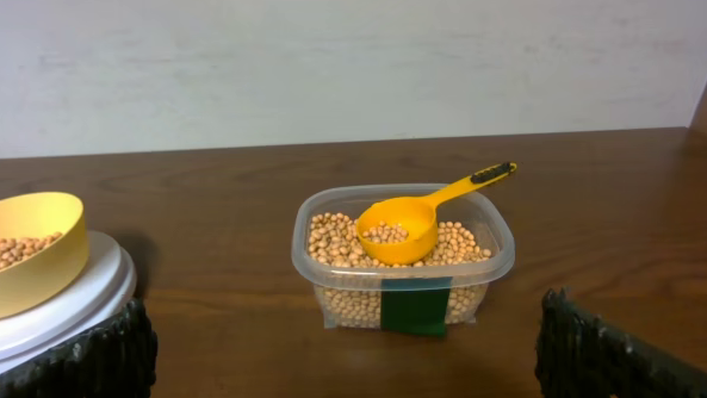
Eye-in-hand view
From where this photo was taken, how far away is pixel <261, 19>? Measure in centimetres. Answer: 52.1 cm
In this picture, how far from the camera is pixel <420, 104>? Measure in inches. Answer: 23.4 in
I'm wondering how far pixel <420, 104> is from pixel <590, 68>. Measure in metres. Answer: 0.252 m
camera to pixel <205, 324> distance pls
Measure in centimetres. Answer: 30.9 cm
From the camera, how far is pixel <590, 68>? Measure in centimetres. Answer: 57.9 cm
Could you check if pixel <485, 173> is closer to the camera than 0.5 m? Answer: Yes
